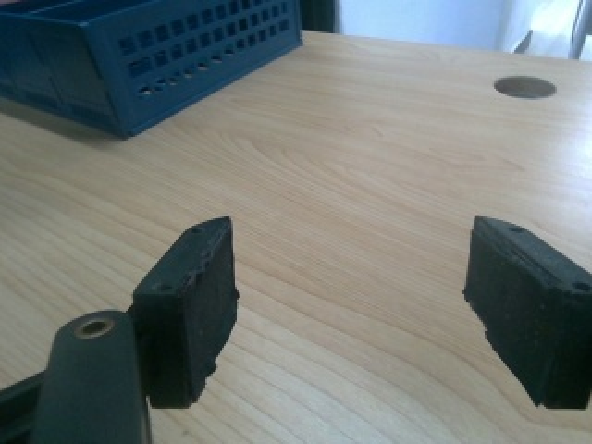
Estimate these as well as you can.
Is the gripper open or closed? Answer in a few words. It is open
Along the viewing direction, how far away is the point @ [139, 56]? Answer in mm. It's roughly 328mm from the lens.
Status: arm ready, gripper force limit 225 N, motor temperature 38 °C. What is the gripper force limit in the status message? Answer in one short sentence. The gripper force limit is 225 N.
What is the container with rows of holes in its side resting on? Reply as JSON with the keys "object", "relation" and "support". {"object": "blue basket", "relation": "on", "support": "wooden table"}
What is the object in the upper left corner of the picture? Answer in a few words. A blue plastic basket
